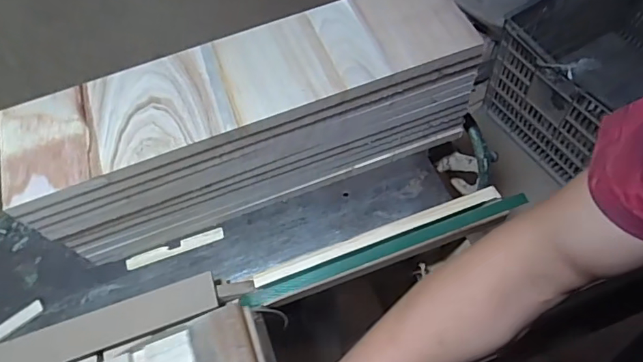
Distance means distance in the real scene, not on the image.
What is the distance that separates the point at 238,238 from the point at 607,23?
6.450ft

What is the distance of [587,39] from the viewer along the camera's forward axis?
201.2 centimetres

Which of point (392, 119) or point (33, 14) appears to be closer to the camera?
point (392, 119)

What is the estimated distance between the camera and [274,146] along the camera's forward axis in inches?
23.25

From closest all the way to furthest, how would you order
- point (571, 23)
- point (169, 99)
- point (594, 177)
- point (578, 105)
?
point (594, 177), point (169, 99), point (578, 105), point (571, 23)

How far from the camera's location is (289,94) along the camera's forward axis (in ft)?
1.795

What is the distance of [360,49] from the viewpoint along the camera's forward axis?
0.571 m

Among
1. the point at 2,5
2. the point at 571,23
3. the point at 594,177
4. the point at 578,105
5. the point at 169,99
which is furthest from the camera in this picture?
the point at 571,23

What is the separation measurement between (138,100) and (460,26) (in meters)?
0.392

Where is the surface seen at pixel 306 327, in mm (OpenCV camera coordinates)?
(-32, 321, 1068)

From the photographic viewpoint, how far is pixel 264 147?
0.583 meters

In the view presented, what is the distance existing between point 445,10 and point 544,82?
39.66 inches

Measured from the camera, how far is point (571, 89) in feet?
4.561

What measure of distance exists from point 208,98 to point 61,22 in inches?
58.11

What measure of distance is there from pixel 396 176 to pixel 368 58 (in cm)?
22.0

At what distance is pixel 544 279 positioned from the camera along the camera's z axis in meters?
0.410

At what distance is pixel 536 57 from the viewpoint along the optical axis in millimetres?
1441

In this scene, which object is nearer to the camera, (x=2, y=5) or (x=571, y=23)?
(x=2, y=5)

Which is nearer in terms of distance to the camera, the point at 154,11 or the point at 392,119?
the point at 392,119

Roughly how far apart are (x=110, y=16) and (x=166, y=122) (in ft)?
5.119

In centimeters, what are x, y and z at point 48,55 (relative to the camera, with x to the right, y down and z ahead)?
(-99.4, -45.5, 176.9)

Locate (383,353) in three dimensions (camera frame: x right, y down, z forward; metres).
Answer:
(0.055, 0.153, 0.433)

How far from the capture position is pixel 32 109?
0.567m
